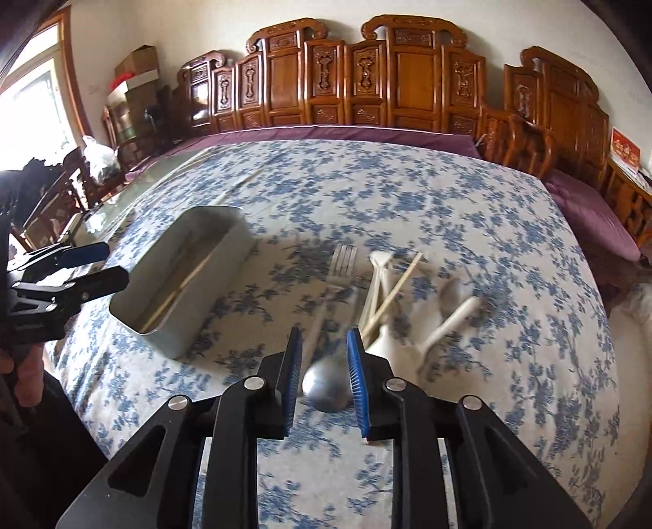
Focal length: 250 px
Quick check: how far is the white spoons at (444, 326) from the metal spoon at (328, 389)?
13.0cm

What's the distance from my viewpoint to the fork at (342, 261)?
30.6cm

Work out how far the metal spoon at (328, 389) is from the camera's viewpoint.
19.6cm

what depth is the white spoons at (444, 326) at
22.9cm

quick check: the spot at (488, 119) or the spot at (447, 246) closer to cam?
the spot at (447, 246)

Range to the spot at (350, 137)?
94.7cm

